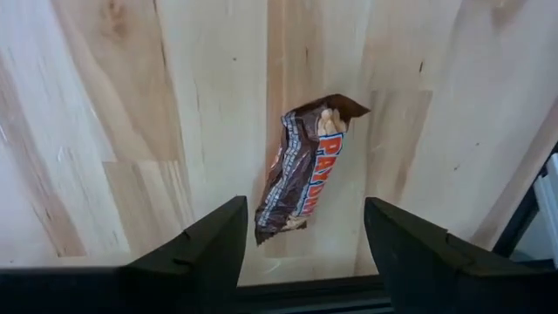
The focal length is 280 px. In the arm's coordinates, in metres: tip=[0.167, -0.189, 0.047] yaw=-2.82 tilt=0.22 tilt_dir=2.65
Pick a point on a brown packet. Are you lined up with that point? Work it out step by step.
Brown packet: pixel (315, 122)
Spot straight below the gripper: (290, 161)
Gap right in the image ≈ 0.010 m
Gap up in the image ≈ 0.022 m
Image right, in the arm's axes = (cos(yaw), sin(yaw)) = (cos(-2.82), sin(-2.82)) = (-0.949, -0.316)
Image up, in the arm's axes = (-sin(yaw), cos(yaw)) = (0.316, -0.949)
Move = gap right × image right + gap up × image up = 0.010 × (-0.949, -0.316) + 0.022 × (0.316, -0.949) = (-0.003, -0.024) m
New position = tip + move = (0.167, -0.189) + (-0.003, -0.024) = (0.164, -0.213) m
Length of the move = √((-0.003)² + (-0.024)²) = 0.024 m
Lined up (within 0.02 m)? 0.024 ≥ 0.02, so no
